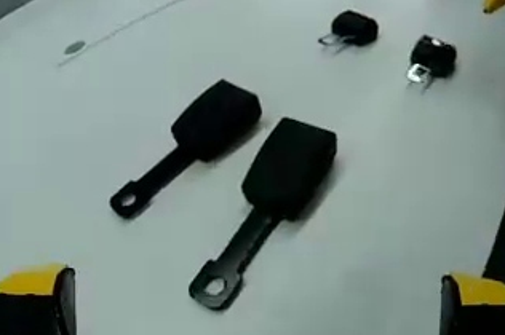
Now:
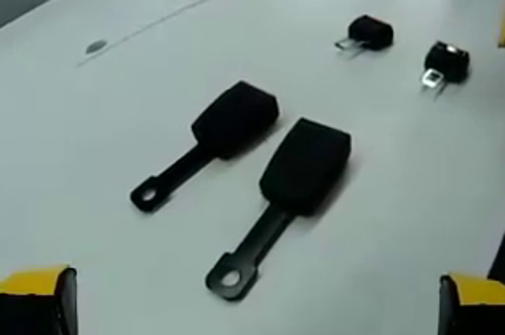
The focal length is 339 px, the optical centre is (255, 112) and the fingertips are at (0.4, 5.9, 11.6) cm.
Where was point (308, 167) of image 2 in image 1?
[292, 168]
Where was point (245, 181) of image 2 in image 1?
[227, 184]
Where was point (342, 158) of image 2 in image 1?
[327, 158]
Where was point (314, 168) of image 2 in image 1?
[298, 169]
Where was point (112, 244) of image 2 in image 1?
[96, 249]
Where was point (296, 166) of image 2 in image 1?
[279, 168]
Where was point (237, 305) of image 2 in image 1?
[222, 314]
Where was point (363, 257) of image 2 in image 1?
[352, 261]
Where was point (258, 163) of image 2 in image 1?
[240, 165]
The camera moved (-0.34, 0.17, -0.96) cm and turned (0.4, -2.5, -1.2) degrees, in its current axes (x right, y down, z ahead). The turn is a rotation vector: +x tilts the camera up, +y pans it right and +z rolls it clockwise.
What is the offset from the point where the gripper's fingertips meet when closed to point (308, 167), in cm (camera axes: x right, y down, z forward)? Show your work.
In image 1: (292, 168)
Lens distortion: small
Without the rotation = (292, 168) rotated by (-0.4, 2.5, 1.2) degrees = (306, 172)
Disparity in y = 172 - 167 = 5 px, too small to triangulate
Depth: about 24.5 cm
Right of the camera = (x - centre x) * depth / focal length = (308 - 255) * 24.5 / 339 = 3.8 cm
Down from the camera = (y - centre y) * depth / focal length = (167 - 112) * 24.5 / 339 = 4.0 cm
Offset = (right, down, depth) - fingertips = (3.8, 4.0, 24.5) - (0.4, 5.9, 11.6) = (3.4, -1.9, 12.9) cm
Between the fingers? no
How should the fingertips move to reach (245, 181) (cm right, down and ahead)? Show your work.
In image 1: (227, 184)
Lens distortion: small
Without the rotation = (227, 184) rotated by (-0.4, 2.5, 1.2) degrees = (240, 186)
Disparity in x = 240 - 245 = -5 px, too small to triangulate
Depth: about 27.3 cm
Right of the camera = (x - centre x) * depth / focal length = (245 - 255) * 27.3 / 339 = -0.8 cm
Down from the camera = (y - centre y) * depth / focal length = (181 - 112) * 27.3 / 339 = 5.6 cm
Offset = (right, down, depth) - fingertips = (-0.8, 5.6, 27.3) - (0.4, 5.9, 11.6) = (-1.2, -0.3, 15.7) cm
Between the fingers? no
